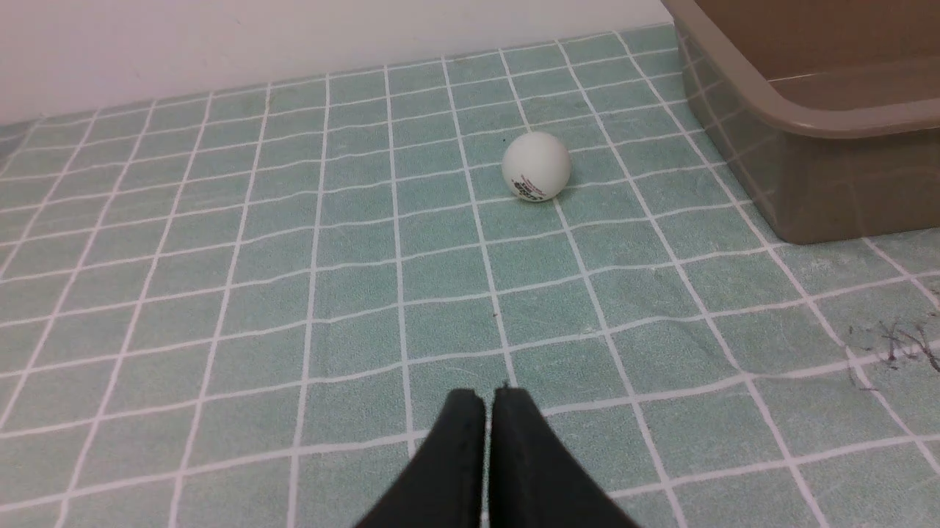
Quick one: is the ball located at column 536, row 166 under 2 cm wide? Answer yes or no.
no
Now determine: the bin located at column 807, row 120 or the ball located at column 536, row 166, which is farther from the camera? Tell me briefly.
Farther: the ball
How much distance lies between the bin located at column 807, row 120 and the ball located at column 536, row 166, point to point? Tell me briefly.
13.8 cm
